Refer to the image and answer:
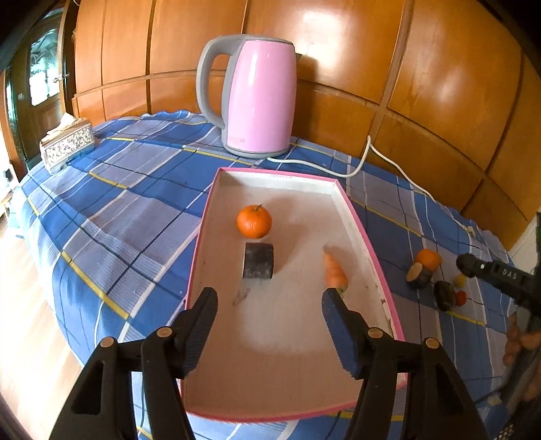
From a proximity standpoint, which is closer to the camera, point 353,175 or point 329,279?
point 329,279

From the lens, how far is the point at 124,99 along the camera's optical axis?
1.870ft

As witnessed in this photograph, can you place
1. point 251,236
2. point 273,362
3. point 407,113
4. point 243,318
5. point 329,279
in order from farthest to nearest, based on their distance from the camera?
point 407,113, point 251,236, point 329,279, point 243,318, point 273,362

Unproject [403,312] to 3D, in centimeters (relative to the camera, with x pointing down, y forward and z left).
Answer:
(9.4, 20.2, -16.4)

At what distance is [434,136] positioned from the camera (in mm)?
361

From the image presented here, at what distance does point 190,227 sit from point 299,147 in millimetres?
326

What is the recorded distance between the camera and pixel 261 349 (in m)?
0.159

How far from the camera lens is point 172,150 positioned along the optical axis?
0.385 meters

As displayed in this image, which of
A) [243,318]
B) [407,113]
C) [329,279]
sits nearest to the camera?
[243,318]

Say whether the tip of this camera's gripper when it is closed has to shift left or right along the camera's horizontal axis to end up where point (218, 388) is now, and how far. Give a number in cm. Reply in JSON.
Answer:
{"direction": "left", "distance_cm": 3.9}

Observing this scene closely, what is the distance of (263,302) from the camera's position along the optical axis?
0.189 meters

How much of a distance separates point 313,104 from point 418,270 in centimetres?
44.5

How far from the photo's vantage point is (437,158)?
1.286 ft

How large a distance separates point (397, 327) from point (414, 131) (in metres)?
0.487

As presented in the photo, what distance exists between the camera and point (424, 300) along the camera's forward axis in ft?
0.719

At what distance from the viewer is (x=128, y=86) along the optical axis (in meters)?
0.526

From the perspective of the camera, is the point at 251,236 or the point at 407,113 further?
the point at 407,113

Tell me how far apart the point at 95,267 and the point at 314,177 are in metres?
0.329

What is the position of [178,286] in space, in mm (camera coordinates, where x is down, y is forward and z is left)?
(50, 186, 89)

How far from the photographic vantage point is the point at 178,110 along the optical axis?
0.574m

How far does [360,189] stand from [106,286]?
43.8 cm

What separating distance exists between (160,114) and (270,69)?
1.703 ft

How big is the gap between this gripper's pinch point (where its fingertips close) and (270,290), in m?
0.072

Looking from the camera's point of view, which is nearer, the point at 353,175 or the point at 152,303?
the point at 152,303

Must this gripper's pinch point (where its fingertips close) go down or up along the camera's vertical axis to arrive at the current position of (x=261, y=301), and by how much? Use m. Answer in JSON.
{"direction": "down", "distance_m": 0.027}

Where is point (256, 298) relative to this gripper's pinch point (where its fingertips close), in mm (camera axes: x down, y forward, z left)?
(24, 61, 11)

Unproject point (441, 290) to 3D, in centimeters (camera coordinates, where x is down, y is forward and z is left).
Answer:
(7.8, 21.2, -24.7)
